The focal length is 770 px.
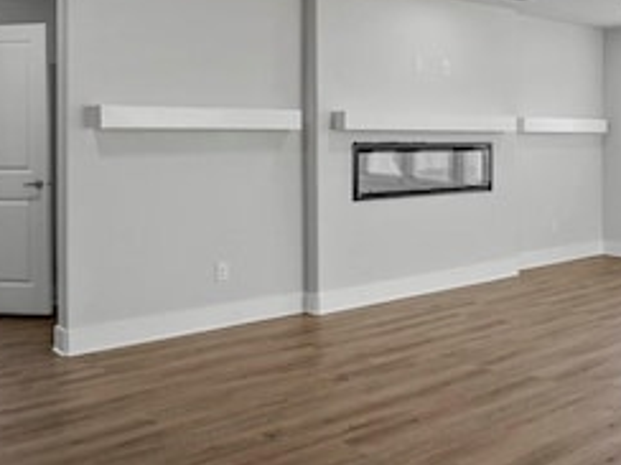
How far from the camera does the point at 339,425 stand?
358cm

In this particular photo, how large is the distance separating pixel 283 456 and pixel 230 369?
1.28m

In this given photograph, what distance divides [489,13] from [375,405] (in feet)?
13.9

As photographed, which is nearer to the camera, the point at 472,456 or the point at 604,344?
the point at 472,456

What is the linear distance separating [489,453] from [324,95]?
3250 millimetres

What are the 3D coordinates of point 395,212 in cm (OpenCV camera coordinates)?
(71, -18, 620)

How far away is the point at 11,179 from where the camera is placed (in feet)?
20.3

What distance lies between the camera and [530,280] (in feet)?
22.3

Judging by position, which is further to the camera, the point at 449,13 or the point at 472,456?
the point at 449,13

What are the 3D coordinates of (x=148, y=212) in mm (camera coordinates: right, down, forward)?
(-990, -159, 5218)

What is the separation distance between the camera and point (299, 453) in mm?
3313

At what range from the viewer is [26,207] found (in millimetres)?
6199

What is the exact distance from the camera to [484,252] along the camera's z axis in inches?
269

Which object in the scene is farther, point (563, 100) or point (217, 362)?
point (563, 100)

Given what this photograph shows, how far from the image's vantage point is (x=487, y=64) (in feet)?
22.0

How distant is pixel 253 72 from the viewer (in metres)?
5.53

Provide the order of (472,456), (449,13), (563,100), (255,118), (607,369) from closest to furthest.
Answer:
(472,456)
(607,369)
(255,118)
(449,13)
(563,100)

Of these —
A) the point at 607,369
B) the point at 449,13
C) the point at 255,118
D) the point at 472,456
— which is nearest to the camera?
the point at 472,456

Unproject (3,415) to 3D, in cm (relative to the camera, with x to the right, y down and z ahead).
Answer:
(-137, 82, 402)

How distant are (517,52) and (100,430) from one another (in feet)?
16.6

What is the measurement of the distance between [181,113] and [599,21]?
4657 mm

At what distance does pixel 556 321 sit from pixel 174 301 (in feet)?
8.46

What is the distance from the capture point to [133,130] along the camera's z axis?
16.7ft
